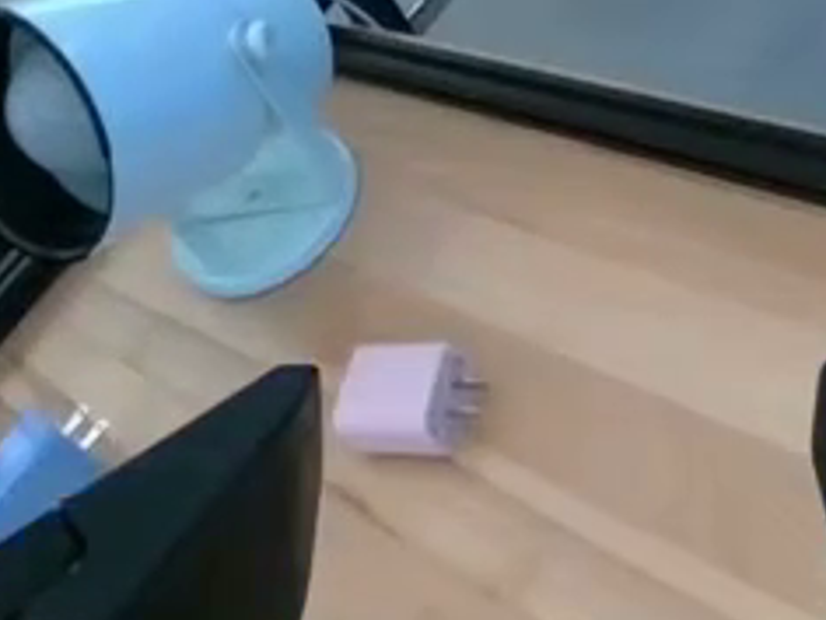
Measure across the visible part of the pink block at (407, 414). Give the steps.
True size ≈ 4.4 cm
Edges: (407, 345), (407, 457)
Apparent size = 457 − 345 = 112 px
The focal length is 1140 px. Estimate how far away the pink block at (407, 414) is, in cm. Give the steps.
Depth = focal length × true size / apparent size = 1140 × 4.4 / 112 = 44.8 cm
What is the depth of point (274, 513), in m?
0.09
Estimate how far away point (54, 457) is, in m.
0.48
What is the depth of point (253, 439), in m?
0.09
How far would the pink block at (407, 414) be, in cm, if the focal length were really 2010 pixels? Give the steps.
Depth = focal length × true size / apparent size = 2010 × 4.4 / 112 = 79.0 cm
